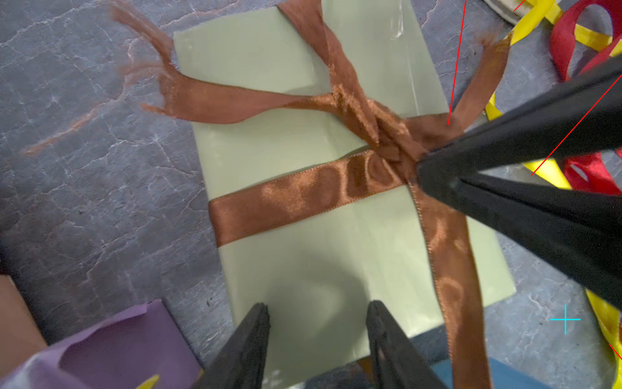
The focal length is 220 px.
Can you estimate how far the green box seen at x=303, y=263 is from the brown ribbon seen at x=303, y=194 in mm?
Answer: The straight-line distance between the brown ribbon seen at x=303, y=194 and the green box seen at x=303, y=263 is 29 millimetres.
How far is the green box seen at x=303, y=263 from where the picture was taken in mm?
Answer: In camera coordinates, the green box seen at x=303, y=263 has a depth of 98 millimetres.
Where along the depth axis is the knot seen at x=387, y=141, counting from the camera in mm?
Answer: The distance from the camera to the knot seen at x=387, y=141 is 104 millimetres.
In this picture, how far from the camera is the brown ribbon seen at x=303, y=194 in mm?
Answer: The camera sees the brown ribbon seen at x=303, y=194 at a depth of 102 millimetres.
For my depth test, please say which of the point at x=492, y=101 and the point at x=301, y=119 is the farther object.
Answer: Comparing how far the point at x=492, y=101 and the point at x=301, y=119 are from the camera, the farther is the point at x=492, y=101.
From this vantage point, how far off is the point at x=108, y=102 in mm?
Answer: From where the picture was taken, the point at x=108, y=102 is about 166 millimetres away.
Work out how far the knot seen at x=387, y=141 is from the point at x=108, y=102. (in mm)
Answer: The 3D distance between the knot seen at x=387, y=141 and the point at x=108, y=102 comes to 205 millimetres.
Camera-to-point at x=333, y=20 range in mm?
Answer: Relative to the camera, the point at x=333, y=20 sits at a depth of 121 millimetres.
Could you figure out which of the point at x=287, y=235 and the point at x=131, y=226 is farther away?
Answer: Ranking the point at x=287, y=235 and the point at x=131, y=226 by depth, the farther comes out as the point at x=131, y=226.
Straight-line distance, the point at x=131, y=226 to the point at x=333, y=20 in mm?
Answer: The distance separating the point at x=131, y=226 and the point at x=333, y=20 is roughly 183 millimetres.
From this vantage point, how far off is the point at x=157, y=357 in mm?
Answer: Seen from the camera, the point at x=157, y=357 lies at a depth of 116 millimetres.
